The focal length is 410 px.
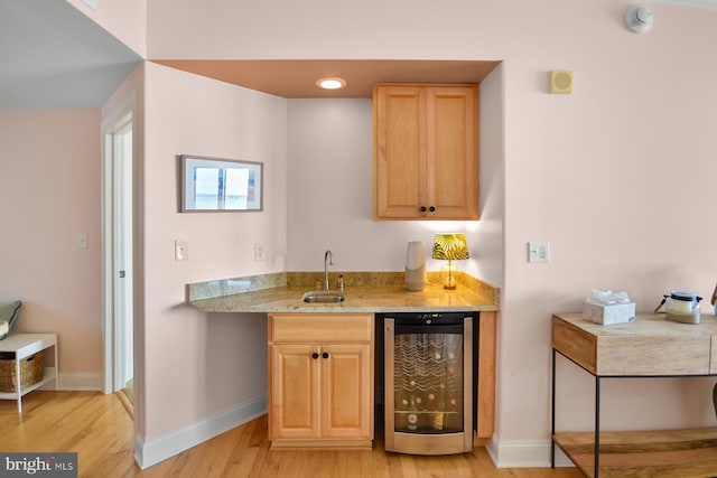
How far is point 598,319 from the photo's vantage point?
205 cm

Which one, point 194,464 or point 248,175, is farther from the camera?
point 248,175

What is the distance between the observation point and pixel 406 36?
2.31m

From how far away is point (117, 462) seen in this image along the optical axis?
7.71 feet

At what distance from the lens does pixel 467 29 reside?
2.31m

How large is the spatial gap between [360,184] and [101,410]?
2488 millimetres

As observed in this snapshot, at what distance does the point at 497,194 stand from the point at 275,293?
1.53 meters

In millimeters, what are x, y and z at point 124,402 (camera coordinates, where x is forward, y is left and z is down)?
(3105, 1749, 1225)

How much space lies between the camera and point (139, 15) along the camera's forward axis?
2.23 metres

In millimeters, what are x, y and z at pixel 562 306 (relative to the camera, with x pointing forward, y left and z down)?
(2326, -1147, 377)

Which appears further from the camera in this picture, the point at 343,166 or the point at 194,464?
the point at 343,166

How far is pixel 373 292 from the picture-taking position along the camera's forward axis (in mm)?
2818

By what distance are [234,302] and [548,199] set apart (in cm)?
189

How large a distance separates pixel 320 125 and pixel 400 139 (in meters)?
0.69

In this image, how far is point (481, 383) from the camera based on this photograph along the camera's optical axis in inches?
95.5

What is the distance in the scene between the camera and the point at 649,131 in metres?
2.31

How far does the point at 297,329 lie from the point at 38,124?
2.78 meters

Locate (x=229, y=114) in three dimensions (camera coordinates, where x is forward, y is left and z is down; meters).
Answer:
(2.67, 0.83, -0.80)

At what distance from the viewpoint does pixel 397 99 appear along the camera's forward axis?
105 inches

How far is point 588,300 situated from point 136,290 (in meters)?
2.50
